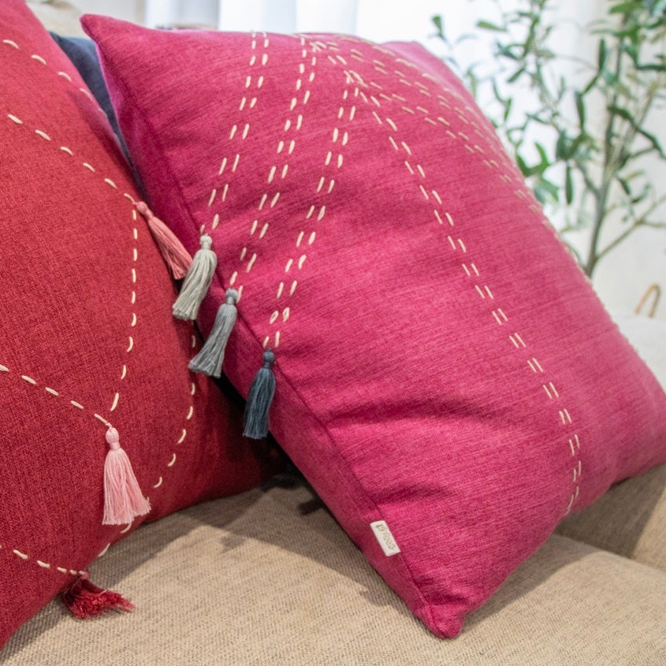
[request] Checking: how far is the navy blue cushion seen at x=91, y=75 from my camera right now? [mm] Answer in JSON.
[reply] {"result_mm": 875}
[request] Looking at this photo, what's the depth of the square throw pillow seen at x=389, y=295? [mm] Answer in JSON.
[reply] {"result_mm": 701}
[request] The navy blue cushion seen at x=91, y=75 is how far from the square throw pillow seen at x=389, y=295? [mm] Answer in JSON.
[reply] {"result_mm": 331}
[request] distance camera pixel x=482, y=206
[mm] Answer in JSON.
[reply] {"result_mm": 761}
